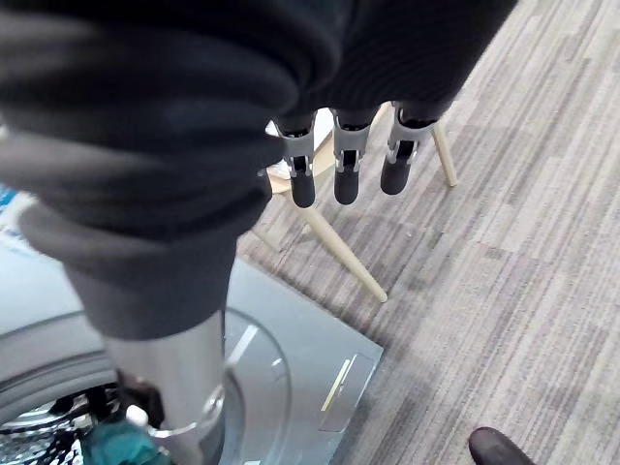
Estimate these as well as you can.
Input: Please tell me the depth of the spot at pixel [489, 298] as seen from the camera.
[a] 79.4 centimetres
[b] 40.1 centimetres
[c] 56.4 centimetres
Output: c
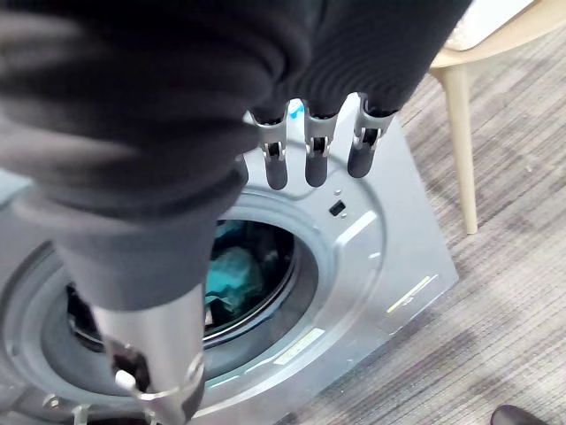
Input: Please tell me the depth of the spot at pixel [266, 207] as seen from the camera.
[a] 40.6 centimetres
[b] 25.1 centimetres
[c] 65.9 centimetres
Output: b
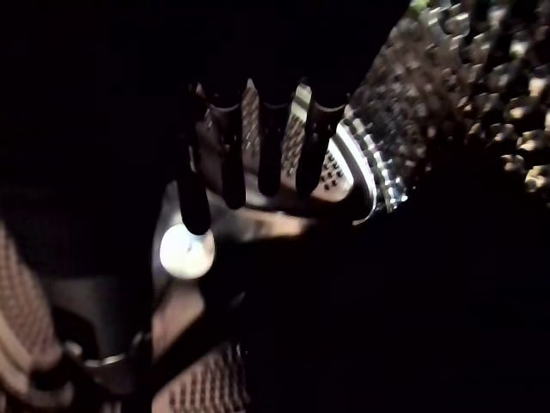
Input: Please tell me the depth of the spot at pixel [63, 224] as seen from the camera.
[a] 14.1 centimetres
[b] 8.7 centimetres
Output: b
